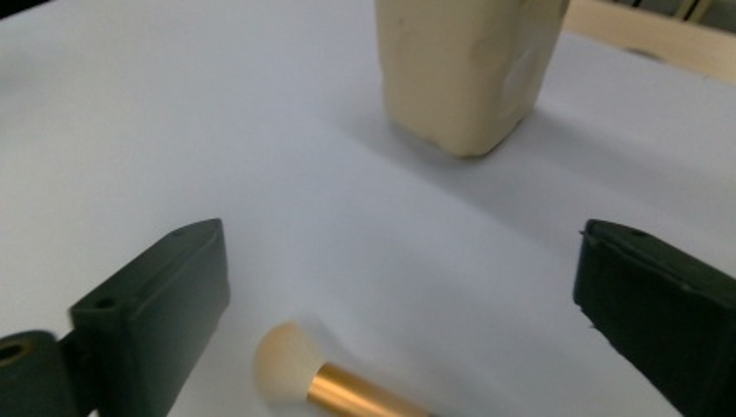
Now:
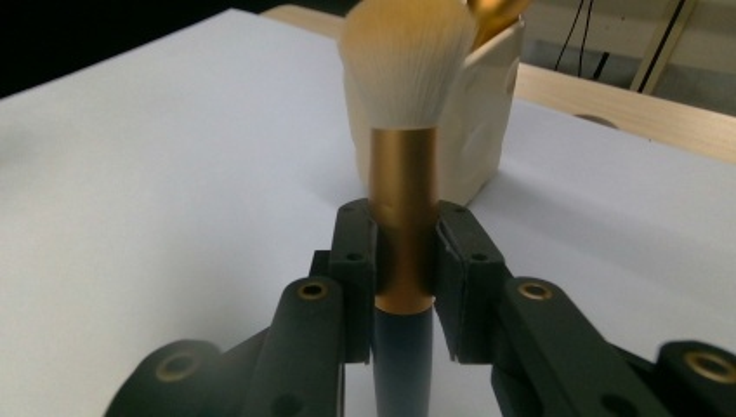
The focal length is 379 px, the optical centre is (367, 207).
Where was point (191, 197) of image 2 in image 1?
[206, 128]
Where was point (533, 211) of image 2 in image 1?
[571, 152]
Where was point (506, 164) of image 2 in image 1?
[543, 100]
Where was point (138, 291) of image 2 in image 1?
[156, 223]
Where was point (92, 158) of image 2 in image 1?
[100, 86]
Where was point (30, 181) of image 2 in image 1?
[37, 108]
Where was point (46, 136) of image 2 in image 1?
[48, 61]
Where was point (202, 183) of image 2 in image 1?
[216, 114]
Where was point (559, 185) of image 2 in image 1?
[601, 125]
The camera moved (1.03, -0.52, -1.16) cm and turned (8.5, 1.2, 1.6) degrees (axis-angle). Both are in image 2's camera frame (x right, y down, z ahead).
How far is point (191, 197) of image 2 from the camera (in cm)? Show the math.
Match in image 1: (206, 128)
Lens distortion: small
With the camera's turn undone = (206, 128) rotated by (-8.5, -1.2, -1.6) degrees = (198, 189)
Shift in y = 189 - 197 = -8 px, too small to triangulate
Depth by eye ~ 28.8 cm
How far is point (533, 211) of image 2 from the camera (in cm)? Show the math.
Match in image 1: (571, 152)
Lens distortion: small
With the camera's turn undone = (571, 152) rotated by (-8.5, -1.2, -1.6) degrees = (558, 203)
Shift in x = 558 - 533 = 25 px
Pixels from centre = 558 - 367 = 191 px
Depth = (focal length * move right - pixels from centre * move ahead) / shift = (379 * 1.03 - 191 * (-1.16)) / 25 = (390.37 - (-221.56)) / 25 = 611.93 / 25 = 24.5 cm
